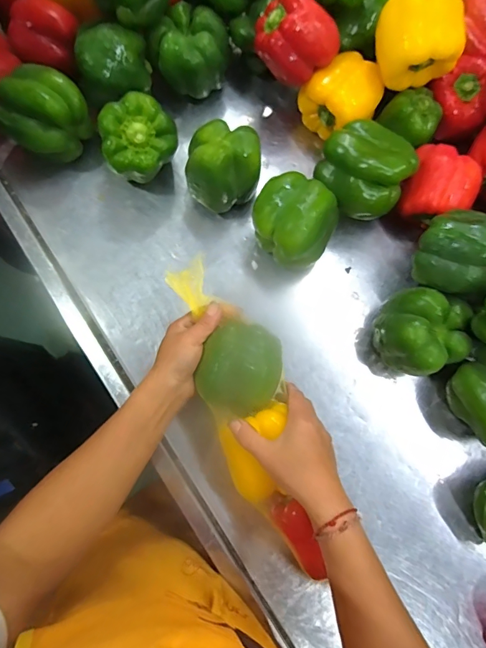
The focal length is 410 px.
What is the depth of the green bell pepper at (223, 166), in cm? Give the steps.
Opposite edges: (220, 119), (220, 214)
Physical size ≈ 12.1 cm
Size in pixels = 214 - 119 = 95 px
Depth = focal length · physical size / size in pixels = 410 · 12.1 / 95 = 52.2 cm
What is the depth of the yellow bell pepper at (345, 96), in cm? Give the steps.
Opposite edges: (299, 112), (380, 74)
Physical size ≈ 12.0 cm
Size in pixels = √((380 - 299)² + (112 - 74)²) = 89 px
Depth = focal length · physical size / size in pixels = 410 · 12.0 / 89 = 55.3 cm
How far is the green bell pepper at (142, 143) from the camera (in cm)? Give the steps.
Opposite edges: (137, 91), (137, 184)
Physical size ≈ 11.8 cm
Size in pixels = 184 - 91 = 93 px
Depth = focal length · physical size / size in pixels = 410 · 11.8 / 93 = 52.0 cm
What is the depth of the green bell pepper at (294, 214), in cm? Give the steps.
Opposite edges: (294, 172), (295, 269)
Physical size ≈ 12.2 cm
Size in pixels = √((295 - 294)² + (269 - 172)²) = 97 px
Depth = focal length · physical size / size in pixels = 410 · 12.2 / 97 = 51.6 cm
